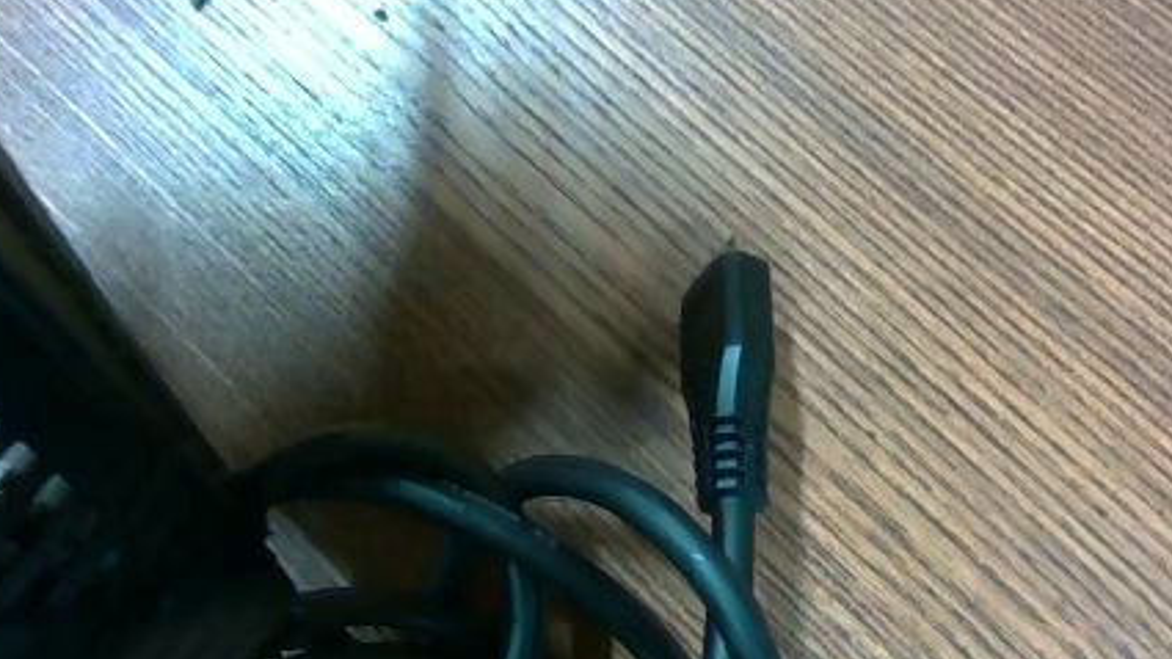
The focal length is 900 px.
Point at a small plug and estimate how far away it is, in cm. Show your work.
Location: (726, 301)
Edge pixels: (682, 383), (770, 383)
Size in pixels = 770 - 682 = 88 px
Physical size: about 1.2 cm
Distance = focal length * physical size / size in pixels = 900 * 1.2 / 88 = 12.3 cm
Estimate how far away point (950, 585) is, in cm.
13.6
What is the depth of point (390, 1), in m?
0.155
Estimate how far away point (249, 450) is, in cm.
14.5
